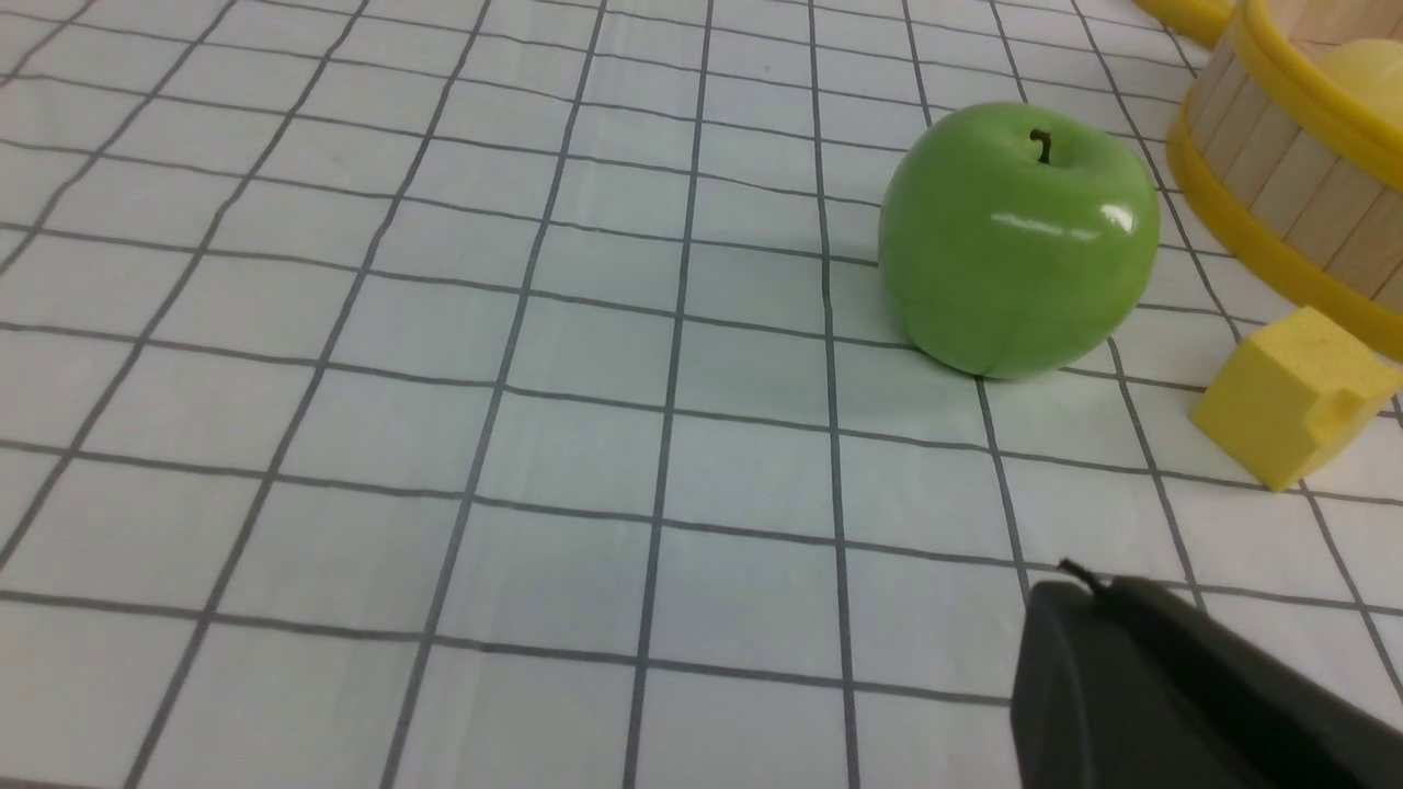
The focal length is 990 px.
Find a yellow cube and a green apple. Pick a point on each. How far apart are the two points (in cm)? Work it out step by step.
Yellow cube: pixel (1302, 387), depth ≈ 28.6 cm
Green apple: pixel (1021, 206), depth ≈ 27.3 cm
Gap across the image ≈ 9.8 cm
Depth gap = 28.6 - 27.3 = 1.3 cm
Total distance = sqrt(gap across the image^2 + depth gap^2) = sqrt(9.8^2 + 1.3^2) = 9.9 cm
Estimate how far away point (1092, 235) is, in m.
0.27
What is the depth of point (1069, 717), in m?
0.10
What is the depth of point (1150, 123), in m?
0.46
